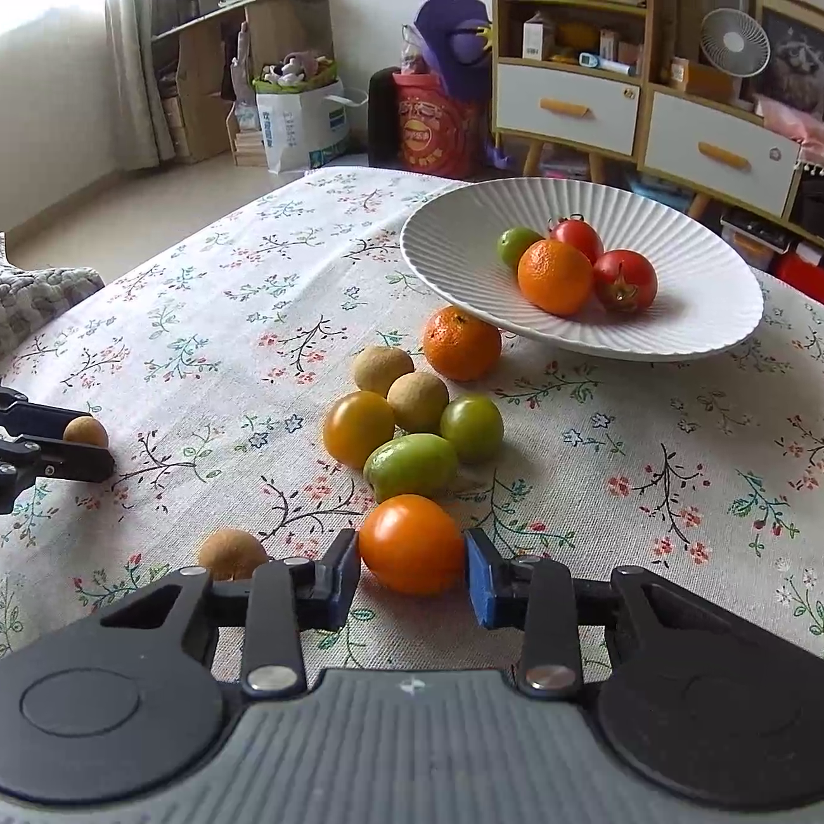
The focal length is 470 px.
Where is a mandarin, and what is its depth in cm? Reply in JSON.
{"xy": [554, 276], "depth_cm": 22.3}
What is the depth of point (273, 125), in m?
1.309
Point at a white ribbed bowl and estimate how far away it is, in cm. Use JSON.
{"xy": [453, 267], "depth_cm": 24.4}
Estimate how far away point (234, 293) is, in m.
0.299
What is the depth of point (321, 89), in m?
1.225
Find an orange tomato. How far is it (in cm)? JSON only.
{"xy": [412, 539], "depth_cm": 12.7}
